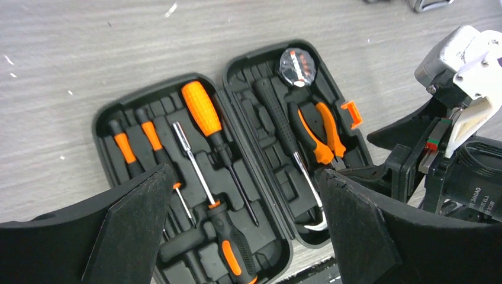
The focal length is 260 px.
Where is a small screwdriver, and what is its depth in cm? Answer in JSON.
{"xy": [234, 249], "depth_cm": 27.5}
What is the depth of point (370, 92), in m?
0.41
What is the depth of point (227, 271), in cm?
27.9
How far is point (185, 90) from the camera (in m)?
0.29
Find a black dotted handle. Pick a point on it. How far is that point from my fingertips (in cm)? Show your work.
Where the fingertips would meet: pixel (245, 174), depth ≈ 14.9 cm
Black dotted handle: pixel (264, 89), depth ≈ 32.8 cm
Ahead = object depth - fingertip depth = 32.8 - 14.9 = 17.9 cm
Right of the fingertips ≈ 2.0 cm
Down from the fingertips ≈ -8.7 cm
Total distance = √(ahead² + right² + down²) = √(17.9² + 2.0² + (-8.7)²) = 20.0 cm
